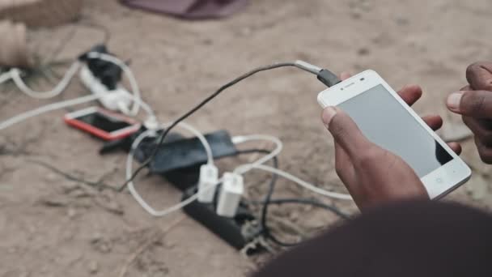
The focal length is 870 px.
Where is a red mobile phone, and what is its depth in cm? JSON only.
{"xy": [102, 123], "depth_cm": 132.5}
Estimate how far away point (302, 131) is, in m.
1.40
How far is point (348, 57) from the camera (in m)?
1.61
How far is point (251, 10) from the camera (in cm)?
178.9
